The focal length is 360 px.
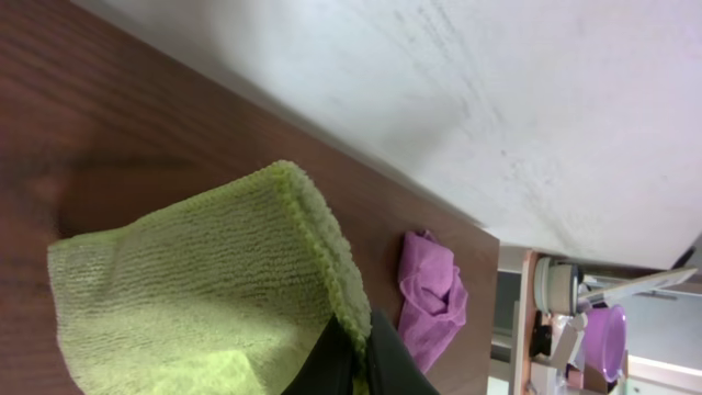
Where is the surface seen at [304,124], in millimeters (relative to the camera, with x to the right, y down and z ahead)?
(-51, -77, 373)

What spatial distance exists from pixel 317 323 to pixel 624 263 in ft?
4.49

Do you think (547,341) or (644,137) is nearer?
(644,137)

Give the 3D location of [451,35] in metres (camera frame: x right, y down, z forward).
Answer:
(0.068, -0.113, 0.246)

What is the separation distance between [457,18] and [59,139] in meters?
0.25

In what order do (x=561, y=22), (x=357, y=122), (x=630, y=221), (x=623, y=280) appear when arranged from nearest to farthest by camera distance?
(x=561, y=22) → (x=357, y=122) → (x=630, y=221) → (x=623, y=280)

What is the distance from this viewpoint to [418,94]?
0.32m

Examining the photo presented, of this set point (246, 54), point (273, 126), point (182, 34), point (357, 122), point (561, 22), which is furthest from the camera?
point (357, 122)

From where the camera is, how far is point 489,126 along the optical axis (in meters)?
0.37

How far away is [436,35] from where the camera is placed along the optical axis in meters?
0.25

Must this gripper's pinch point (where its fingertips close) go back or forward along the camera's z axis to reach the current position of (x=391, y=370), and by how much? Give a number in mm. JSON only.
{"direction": "back", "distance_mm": 34}

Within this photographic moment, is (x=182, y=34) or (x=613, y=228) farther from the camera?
(x=613, y=228)

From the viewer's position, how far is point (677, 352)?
2.21 m

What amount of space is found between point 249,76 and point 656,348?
3.03 meters

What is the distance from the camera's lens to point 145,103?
0.23 metres

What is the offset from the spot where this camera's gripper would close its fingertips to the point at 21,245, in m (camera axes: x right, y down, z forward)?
(-0.173, -0.009, 0.090)

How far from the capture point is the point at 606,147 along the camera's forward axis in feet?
1.23

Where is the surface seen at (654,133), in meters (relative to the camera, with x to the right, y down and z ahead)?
(0.284, -0.061, 0.333)

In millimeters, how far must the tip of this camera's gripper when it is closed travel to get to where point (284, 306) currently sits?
19

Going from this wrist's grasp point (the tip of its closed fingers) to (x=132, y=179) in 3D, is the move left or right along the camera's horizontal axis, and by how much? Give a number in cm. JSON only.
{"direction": "left", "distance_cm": 14.0}

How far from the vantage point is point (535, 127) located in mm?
355

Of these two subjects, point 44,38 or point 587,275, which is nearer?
point 44,38

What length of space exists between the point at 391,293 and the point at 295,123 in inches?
10.19

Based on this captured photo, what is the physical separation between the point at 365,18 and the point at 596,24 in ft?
0.48

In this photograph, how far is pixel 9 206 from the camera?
18.1 cm

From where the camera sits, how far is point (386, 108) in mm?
352

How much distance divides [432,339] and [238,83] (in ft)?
1.47
